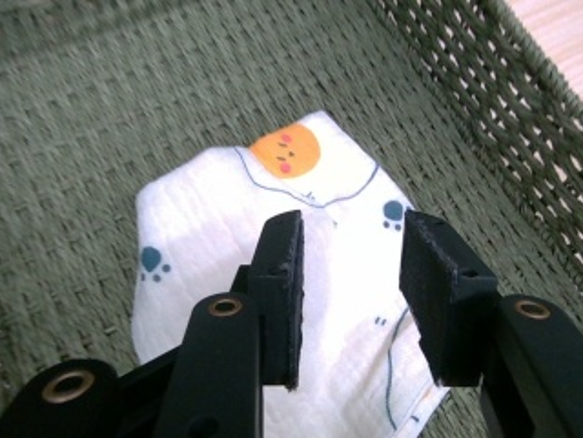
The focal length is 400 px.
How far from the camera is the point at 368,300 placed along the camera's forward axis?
0.533 feet

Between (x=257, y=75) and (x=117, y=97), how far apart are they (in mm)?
78

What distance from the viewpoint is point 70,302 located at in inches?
7.46

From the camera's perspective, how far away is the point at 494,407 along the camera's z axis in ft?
0.217

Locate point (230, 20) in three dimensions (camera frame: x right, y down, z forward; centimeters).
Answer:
(-3.6, -11.9, 23.9)

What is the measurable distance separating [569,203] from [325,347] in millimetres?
135

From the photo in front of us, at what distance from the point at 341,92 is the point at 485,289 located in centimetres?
17.7

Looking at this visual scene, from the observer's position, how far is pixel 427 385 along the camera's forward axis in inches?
6.27

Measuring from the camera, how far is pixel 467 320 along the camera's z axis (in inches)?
2.89

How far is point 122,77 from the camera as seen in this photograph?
22.7 cm

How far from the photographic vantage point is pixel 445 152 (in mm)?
217

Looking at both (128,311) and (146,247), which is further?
(128,311)

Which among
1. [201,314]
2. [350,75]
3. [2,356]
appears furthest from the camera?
[350,75]

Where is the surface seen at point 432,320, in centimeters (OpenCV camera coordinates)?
(3.0, 2.1, 8.1)

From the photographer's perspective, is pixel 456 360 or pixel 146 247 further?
pixel 146 247

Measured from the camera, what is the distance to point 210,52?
233 millimetres

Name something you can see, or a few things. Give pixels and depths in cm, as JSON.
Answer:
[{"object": "cloth", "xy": [206, 219], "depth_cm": 16.5}]

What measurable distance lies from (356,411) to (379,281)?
0.052m
